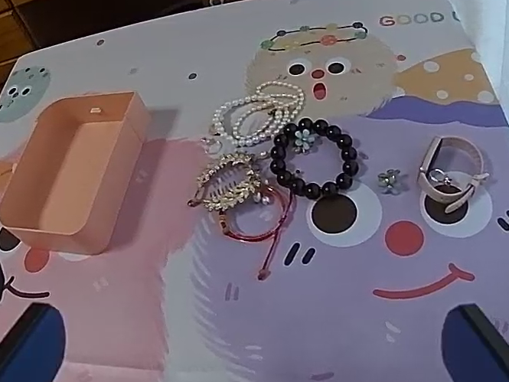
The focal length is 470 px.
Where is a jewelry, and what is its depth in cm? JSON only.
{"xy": [288, 179], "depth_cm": 43.1}
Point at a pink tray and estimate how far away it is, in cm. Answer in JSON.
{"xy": [70, 179], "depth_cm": 50.5}
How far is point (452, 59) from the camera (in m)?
0.49
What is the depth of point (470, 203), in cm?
38.5
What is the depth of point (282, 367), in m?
0.34
